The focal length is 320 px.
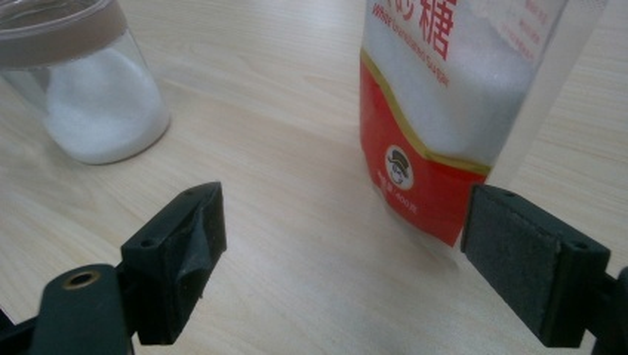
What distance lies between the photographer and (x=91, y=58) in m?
0.184

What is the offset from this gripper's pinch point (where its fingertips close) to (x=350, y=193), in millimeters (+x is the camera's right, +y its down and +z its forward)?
(14, 3, 85)

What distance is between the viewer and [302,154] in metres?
0.225

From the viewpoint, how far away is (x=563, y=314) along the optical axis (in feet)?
0.215

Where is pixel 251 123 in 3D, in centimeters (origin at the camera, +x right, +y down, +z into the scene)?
(-4.9, -4.3, 25.4)

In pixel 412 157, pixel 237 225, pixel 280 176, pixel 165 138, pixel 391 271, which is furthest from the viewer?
pixel 165 138

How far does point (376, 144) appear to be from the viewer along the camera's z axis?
0.170 meters

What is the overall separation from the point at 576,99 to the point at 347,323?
24.5cm

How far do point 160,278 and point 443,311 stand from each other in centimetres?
12.8

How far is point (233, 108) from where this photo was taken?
271mm

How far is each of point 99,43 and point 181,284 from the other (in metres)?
0.179

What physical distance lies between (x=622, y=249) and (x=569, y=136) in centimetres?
8.8

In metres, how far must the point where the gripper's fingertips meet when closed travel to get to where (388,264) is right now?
0.070

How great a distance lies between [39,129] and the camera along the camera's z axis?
27.2cm

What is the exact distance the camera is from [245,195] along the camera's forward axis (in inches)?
7.99

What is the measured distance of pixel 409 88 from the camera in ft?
0.440

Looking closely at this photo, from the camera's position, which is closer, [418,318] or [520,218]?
[520,218]

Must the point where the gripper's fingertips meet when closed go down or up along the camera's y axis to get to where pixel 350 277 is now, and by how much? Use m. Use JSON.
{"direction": "down", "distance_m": 0.043}

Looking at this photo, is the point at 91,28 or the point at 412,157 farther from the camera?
the point at 91,28

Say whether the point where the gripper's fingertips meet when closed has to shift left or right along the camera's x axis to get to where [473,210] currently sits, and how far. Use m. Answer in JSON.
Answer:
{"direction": "right", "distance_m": 0.037}

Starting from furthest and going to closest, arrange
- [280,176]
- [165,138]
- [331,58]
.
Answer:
[331,58] > [165,138] > [280,176]

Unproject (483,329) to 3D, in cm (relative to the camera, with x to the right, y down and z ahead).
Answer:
(7.4, 6.6, 13.9)

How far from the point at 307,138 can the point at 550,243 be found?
0.600 ft

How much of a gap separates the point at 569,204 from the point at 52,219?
0.310m

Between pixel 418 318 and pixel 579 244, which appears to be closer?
pixel 579 244

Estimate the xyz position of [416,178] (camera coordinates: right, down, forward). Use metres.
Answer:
(0.046, 0.000, 0.142)

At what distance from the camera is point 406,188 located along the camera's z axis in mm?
153
